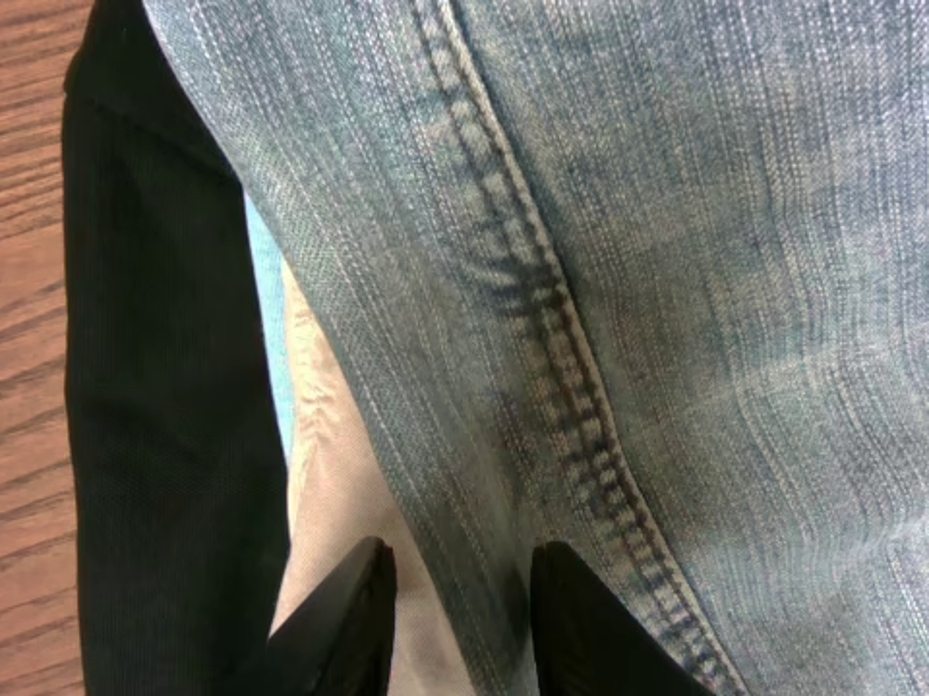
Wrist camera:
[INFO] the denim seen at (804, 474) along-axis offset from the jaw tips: 21 millimetres
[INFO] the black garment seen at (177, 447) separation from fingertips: 81 millimetres
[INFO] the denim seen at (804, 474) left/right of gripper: Right
